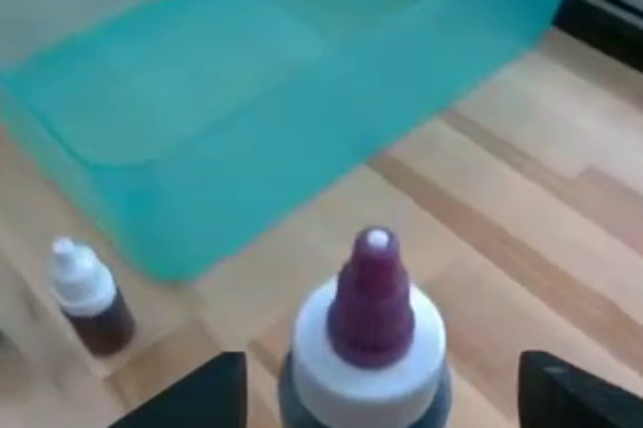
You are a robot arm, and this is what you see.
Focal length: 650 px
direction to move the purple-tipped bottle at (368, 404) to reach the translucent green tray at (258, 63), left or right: left
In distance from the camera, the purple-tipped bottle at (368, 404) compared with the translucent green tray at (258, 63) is closer.
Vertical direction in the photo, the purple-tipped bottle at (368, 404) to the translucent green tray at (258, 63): up.
